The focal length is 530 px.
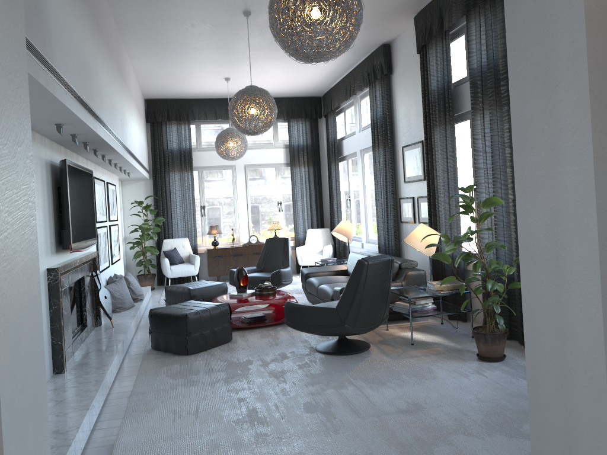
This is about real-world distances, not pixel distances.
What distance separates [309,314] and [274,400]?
99cm

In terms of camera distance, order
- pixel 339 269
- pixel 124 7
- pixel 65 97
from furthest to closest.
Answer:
pixel 339 269 → pixel 124 7 → pixel 65 97

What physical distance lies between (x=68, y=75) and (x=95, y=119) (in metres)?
0.84

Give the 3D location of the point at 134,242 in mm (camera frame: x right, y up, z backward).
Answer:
(-2828, -605, -8778)

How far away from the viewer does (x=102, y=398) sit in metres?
3.50

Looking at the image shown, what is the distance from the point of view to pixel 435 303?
5.07 meters

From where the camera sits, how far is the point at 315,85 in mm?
9012

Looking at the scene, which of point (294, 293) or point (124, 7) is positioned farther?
point (294, 293)

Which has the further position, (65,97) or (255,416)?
(255,416)

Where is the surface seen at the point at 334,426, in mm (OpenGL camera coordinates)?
(173, -1223, -2921)

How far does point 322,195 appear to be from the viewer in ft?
32.9

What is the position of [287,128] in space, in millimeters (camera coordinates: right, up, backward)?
(-308, 1477, -9917)

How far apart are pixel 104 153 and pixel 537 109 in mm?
4598

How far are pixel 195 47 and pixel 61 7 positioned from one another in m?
3.71

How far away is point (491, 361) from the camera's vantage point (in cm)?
391

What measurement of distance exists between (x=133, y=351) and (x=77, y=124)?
2.34m

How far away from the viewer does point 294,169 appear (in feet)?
32.1

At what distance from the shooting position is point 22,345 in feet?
3.52

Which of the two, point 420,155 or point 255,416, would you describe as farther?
point 420,155

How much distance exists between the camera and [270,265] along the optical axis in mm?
7499

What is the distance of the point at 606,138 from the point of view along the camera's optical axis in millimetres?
1219

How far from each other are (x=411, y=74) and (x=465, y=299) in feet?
9.05

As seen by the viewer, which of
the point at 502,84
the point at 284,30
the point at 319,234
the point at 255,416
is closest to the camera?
the point at 284,30
